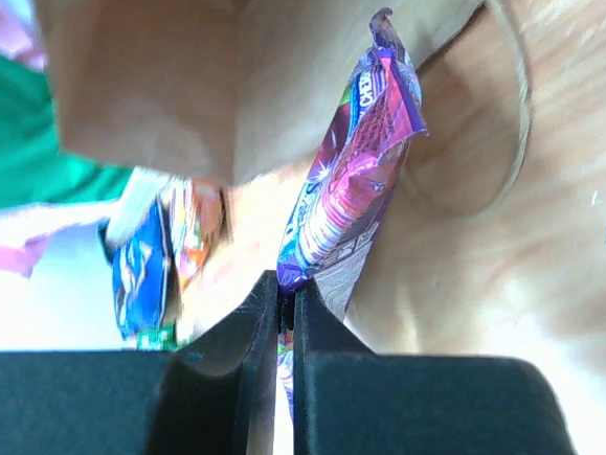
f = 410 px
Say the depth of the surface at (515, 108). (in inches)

6.8

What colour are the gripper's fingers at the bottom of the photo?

Black

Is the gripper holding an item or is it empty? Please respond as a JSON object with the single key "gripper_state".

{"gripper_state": "holding an item"}

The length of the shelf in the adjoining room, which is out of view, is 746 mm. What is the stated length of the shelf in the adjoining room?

The stated length of the shelf is 746 mm.

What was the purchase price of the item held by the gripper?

It cannot be determined from the photo.

